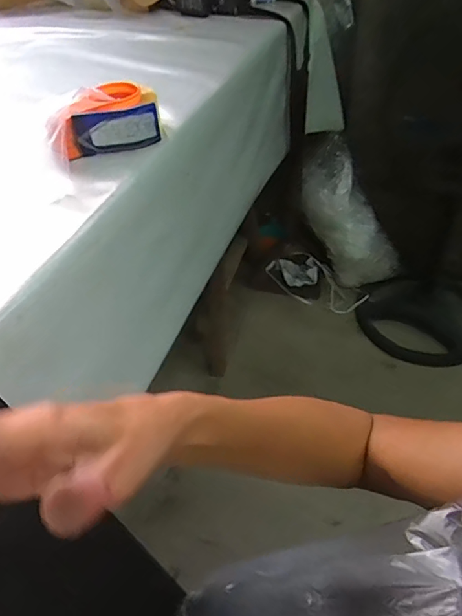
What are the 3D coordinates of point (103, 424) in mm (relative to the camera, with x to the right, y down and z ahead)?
(-59, 54, 221)

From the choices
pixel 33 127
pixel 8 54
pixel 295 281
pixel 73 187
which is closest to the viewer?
pixel 73 187

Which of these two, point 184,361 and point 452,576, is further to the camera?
point 184,361

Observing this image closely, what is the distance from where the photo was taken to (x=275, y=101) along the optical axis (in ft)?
3.932

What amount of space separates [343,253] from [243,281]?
1.189ft

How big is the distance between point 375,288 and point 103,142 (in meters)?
1.187

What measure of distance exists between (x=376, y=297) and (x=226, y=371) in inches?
23.31

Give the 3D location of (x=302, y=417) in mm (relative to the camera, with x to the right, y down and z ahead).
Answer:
(54, 83, 358)

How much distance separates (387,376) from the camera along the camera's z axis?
1.370m

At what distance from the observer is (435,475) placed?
0.308 metres

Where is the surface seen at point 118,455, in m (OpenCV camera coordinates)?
(-0.050, 0.065, 0.211)

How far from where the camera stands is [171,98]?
0.914 meters

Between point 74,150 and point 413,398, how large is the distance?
115.8 cm

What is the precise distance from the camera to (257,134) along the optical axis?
1.143 m

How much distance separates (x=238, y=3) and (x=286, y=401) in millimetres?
1250

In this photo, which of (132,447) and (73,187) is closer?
(132,447)

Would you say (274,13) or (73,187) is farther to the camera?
(274,13)

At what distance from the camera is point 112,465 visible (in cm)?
20.6

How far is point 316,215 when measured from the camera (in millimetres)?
1638

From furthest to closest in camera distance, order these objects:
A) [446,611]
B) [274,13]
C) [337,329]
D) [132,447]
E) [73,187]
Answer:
[337,329] → [274,13] → [73,187] → [446,611] → [132,447]

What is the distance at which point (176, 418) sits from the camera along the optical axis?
0.256 metres

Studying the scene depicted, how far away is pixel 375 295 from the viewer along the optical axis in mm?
1617

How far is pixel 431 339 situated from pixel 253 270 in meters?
0.651
